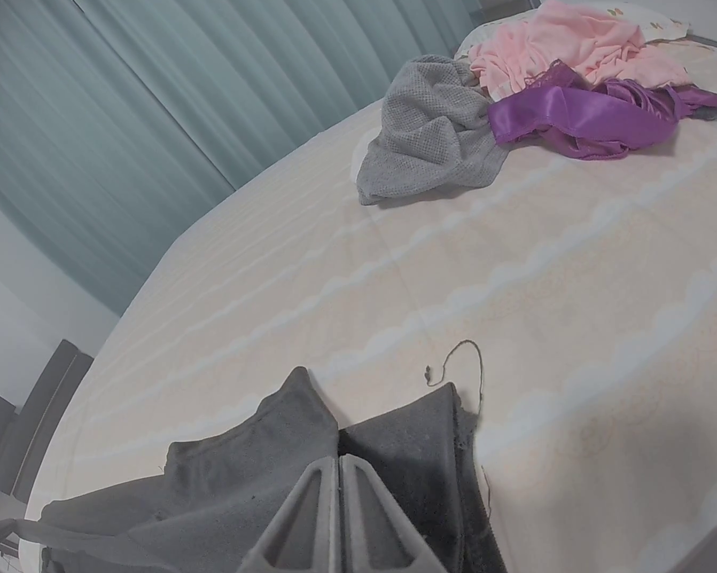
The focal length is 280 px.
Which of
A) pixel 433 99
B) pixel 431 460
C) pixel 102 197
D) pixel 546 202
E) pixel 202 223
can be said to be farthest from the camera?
pixel 102 197

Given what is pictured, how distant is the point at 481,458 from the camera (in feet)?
0.32

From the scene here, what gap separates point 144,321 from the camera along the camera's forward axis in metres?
0.51

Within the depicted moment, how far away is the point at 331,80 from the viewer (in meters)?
1.18

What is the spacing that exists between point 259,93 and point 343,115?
42.8 centimetres

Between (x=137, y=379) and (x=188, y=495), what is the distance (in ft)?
0.97

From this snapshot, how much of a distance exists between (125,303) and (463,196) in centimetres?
261.3

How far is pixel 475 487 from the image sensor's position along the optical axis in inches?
3.44

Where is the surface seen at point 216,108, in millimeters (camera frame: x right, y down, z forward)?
(-691, -927, 1172)

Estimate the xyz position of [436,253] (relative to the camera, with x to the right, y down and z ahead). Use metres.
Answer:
(0.057, -0.025, 0.200)

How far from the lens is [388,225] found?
0.852 ft

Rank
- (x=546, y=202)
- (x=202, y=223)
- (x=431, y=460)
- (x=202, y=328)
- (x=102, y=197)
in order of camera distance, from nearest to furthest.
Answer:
(x=431, y=460)
(x=546, y=202)
(x=202, y=328)
(x=202, y=223)
(x=102, y=197)

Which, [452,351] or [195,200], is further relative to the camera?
[195,200]

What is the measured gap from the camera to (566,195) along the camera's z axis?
176mm

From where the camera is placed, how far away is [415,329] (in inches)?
6.40

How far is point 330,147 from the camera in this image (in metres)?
0.67

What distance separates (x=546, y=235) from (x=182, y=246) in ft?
3.62

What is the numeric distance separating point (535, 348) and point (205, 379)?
266 mm

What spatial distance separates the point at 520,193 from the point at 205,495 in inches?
12.34

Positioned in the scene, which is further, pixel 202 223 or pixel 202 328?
pixel 202 223

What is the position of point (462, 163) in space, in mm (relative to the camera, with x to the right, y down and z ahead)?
(90, -106, 224)

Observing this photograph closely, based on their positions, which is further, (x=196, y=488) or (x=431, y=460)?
(x=196, y=488)

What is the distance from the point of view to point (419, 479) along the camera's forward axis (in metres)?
0.09
